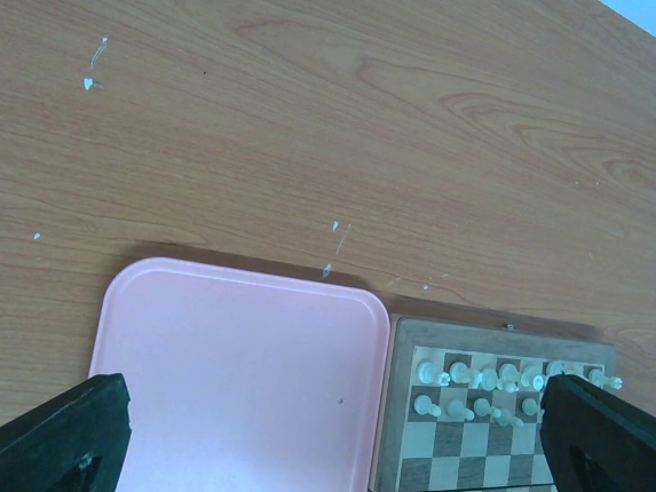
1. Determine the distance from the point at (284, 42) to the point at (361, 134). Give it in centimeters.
roughly 9.6 cm
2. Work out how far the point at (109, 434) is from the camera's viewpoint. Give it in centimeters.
roughly 8.8 cm
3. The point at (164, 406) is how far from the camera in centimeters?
roughly 31.3 cm
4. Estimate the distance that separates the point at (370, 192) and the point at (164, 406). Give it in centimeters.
roughly 23.1 cm
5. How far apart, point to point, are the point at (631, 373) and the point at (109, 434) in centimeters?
roughly 61.7 cm
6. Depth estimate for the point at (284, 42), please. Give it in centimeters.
roughly 35.6 cm
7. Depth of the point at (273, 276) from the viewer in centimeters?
roughly 34.3 cm
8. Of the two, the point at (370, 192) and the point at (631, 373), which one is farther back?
the point at (631, 373)
